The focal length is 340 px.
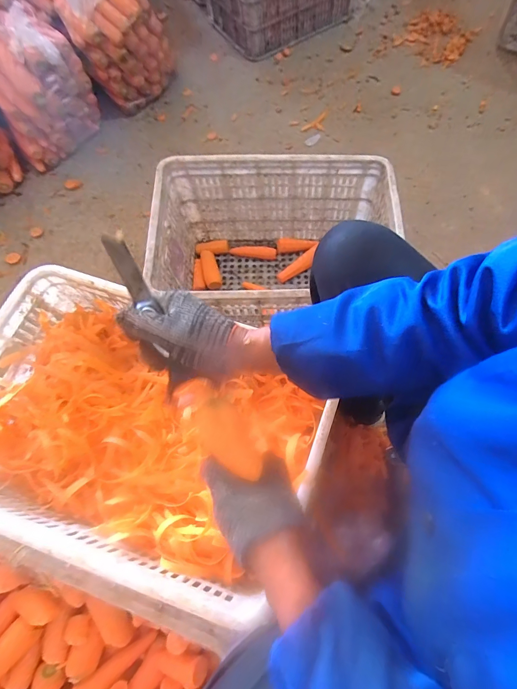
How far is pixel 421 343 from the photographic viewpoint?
1.018 feet

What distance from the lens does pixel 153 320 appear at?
372 mm

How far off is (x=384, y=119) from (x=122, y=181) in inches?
37.11

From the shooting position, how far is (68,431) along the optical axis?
65.2 cm

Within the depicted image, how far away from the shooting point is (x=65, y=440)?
2.118 ft

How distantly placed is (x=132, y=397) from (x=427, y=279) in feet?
2.013

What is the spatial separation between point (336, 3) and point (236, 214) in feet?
4.042

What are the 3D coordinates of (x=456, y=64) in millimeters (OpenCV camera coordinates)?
(799, -1102, 1378)

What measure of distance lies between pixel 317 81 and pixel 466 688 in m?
1.707

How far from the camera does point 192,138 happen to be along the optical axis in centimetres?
130.4

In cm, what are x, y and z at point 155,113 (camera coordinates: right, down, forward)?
(-33.5, -77.8, 130.7)

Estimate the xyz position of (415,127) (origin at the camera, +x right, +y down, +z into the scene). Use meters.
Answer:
(0.584, -0.781, 1.260)

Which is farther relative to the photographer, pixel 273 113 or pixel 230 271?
pixel 273 113

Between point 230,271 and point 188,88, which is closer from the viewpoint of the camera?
point 230,271

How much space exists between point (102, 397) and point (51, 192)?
906 millimetres

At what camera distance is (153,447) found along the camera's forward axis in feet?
2.179

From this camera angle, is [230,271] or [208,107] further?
[208,107]

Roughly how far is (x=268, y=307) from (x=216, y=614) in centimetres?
53.6

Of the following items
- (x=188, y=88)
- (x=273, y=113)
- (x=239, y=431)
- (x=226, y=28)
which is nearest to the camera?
(x=239, y=431)

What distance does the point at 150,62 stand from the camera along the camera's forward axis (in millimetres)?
1294

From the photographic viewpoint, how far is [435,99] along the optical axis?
4.245 feet

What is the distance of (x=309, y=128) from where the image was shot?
1.290 metres

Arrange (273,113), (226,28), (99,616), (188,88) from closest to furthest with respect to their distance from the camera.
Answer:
(99,616) → (273,113) → (188,88) → (226,28)
